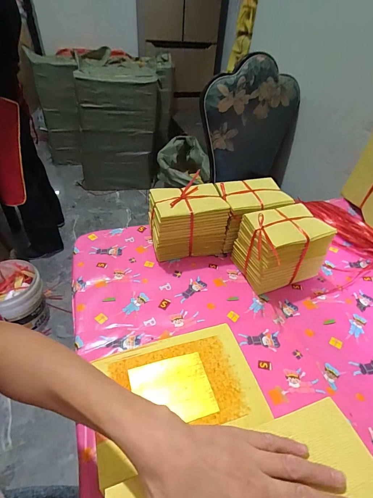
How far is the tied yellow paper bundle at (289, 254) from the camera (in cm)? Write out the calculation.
Edges: (232, 249), (328, 249)
Real size ≈ 21.4 cm
Apparent size = 328 - 232 = 96 px
Focal length ≈ 280 px
Distance from the camera = focal length * real size / apparent size = 280 * 21.4 / 96 = 62.4 cm
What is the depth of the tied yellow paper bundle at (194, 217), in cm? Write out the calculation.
Edges: (148, 216), (229, 216)
Real size ≈ 19.4 cm
Apparent size = 229 - 148 = 81 px
Distance from the camera = focal length * real size / apparent size = 280 * 19.4 / 81 = 67.1 cm
